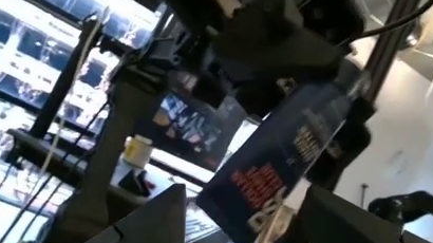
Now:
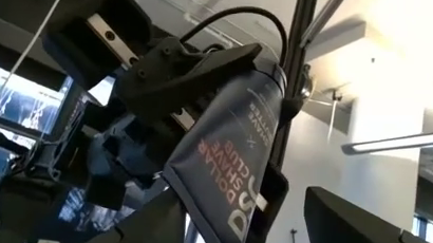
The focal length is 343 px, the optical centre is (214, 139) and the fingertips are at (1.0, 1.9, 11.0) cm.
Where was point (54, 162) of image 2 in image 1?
[176, 50]
